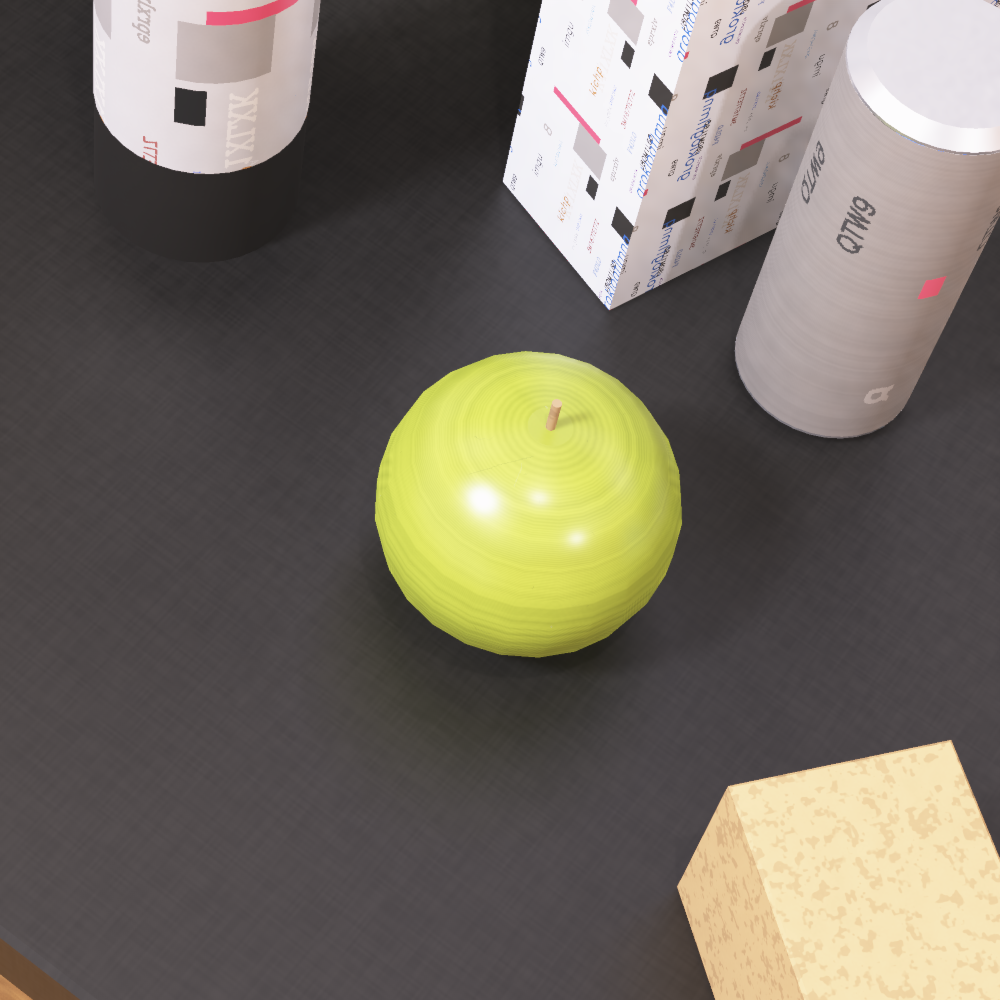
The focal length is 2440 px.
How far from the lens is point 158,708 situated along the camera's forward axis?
62.4cm

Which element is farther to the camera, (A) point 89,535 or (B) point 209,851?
(A) point 89,535

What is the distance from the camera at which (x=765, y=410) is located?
2.283 feet

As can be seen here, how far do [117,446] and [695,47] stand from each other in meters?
0.189

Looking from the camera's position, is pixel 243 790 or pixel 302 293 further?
pixel 302 293

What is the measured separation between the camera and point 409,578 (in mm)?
612

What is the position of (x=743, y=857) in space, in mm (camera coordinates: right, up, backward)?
(56, -83, -565)

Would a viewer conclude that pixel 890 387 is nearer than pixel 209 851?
No

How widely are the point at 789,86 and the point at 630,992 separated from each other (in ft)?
0.817

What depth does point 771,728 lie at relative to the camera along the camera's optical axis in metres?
0.646

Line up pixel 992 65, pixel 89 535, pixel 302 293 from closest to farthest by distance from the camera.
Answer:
pixel 992 65
pixel 89 535
pixel 302 293

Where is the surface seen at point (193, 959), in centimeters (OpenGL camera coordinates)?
(-7.4, -11.1, -59.0)

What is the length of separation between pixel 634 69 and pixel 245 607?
0.175m

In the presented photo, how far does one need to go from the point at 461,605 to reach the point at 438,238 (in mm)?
154

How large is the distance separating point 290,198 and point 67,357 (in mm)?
81

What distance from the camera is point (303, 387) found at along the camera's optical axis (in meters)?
0.683

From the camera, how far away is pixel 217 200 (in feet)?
2.226

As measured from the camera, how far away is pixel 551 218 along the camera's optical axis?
0.716 metres

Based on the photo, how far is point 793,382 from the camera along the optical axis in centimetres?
67.9

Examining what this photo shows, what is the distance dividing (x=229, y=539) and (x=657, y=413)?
0.130 meters

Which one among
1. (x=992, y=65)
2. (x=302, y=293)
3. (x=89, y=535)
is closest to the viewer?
(x=992, y=65)

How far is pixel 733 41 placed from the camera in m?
0.630

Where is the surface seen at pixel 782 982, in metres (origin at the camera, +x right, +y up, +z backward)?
(0.064, -0.110, -0.554)
